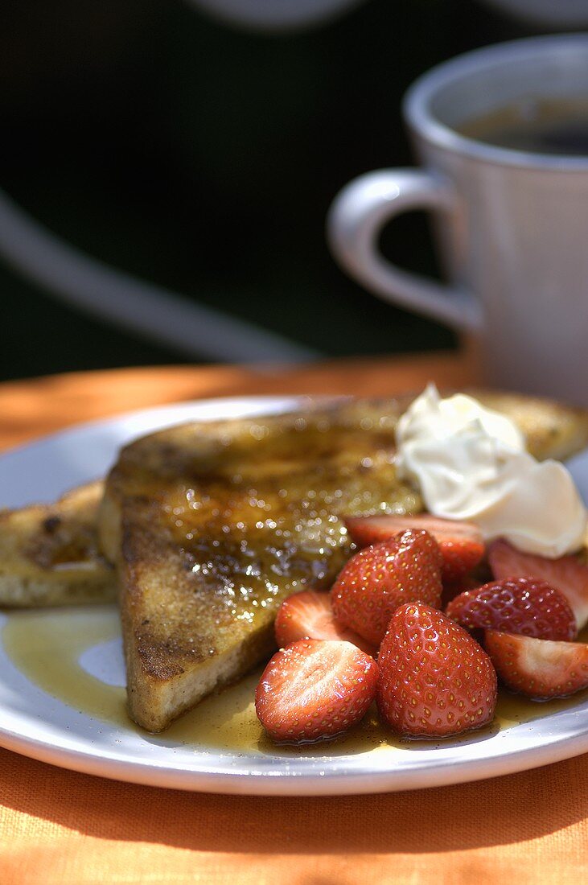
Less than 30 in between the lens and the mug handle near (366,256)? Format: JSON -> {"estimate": true}
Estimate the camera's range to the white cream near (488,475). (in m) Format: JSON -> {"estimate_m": 0.44}
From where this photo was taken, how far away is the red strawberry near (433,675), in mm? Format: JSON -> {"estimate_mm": 378}
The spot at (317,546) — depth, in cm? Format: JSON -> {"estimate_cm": 43}
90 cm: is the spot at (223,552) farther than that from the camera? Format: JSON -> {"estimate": false}
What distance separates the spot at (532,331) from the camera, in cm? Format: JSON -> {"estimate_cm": 53}
